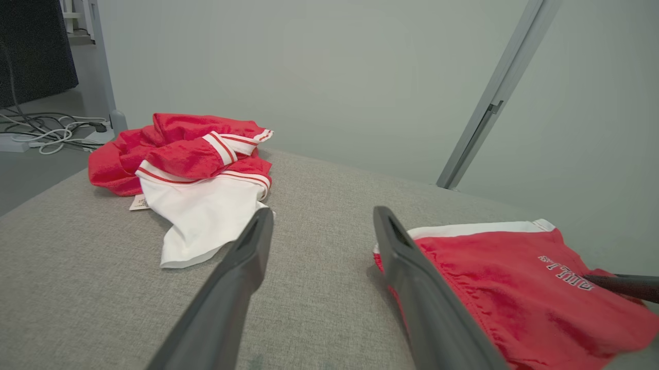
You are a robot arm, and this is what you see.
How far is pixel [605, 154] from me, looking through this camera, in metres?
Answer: roughly 0.66 metres
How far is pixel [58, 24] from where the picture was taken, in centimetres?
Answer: roughly 130 centimetres
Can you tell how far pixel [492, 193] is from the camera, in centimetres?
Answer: roughly 77 centimetres
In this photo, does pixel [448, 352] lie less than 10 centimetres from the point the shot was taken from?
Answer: yes
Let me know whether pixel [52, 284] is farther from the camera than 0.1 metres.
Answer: yes
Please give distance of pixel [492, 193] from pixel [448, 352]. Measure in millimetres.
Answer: roughly 856 millimetres
